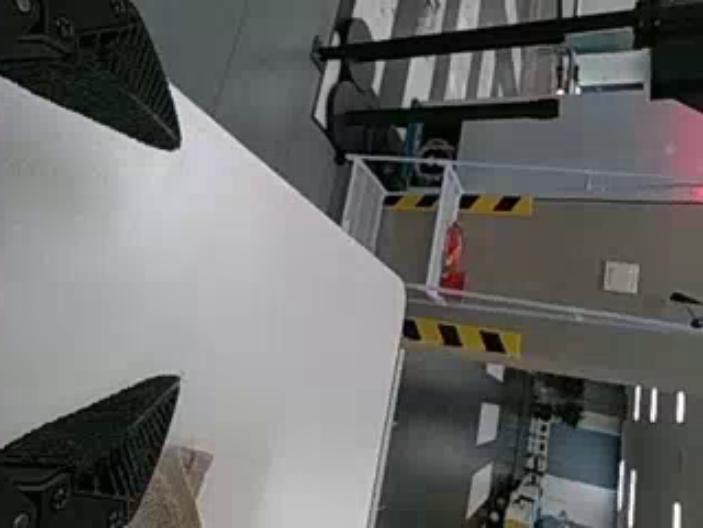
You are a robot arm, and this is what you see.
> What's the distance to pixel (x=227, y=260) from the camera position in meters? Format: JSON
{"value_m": 0.28}
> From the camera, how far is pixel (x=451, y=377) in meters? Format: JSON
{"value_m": 4.53}
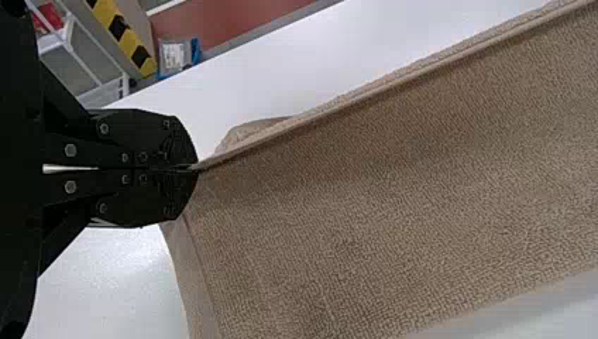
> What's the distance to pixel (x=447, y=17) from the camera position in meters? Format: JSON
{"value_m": 0.28}
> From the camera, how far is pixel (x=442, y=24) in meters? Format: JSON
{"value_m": 0.28}
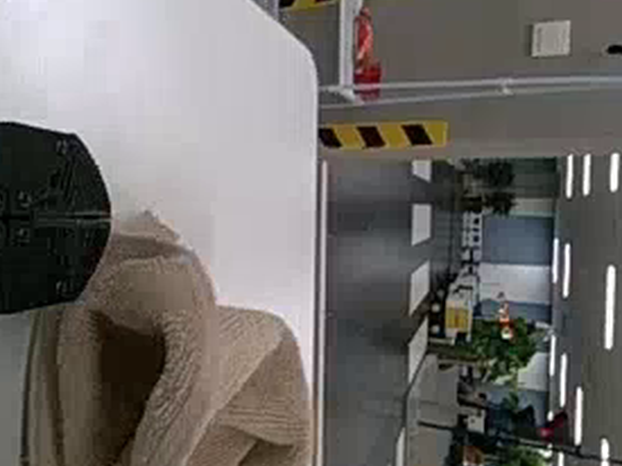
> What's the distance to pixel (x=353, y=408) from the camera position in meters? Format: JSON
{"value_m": 4.00}
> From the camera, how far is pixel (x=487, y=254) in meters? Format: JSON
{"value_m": 12.64}
